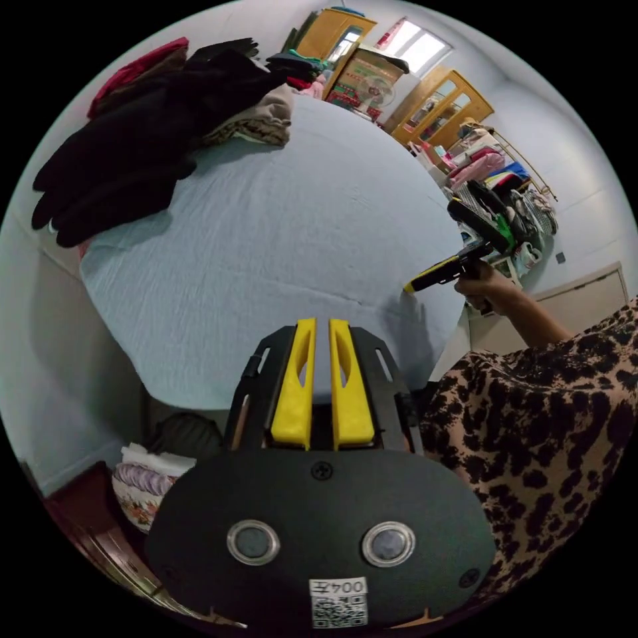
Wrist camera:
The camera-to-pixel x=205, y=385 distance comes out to 23 cm.
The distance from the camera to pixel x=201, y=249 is 25 cm.
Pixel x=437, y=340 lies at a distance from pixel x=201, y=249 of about 54 cm.
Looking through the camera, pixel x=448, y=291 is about 48 cm away.
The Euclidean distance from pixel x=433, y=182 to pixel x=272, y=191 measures 92 cm.
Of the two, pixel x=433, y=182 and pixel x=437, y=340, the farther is pixel x=433, y=182.
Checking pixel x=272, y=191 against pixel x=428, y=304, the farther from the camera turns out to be pixel x=428, y=304.
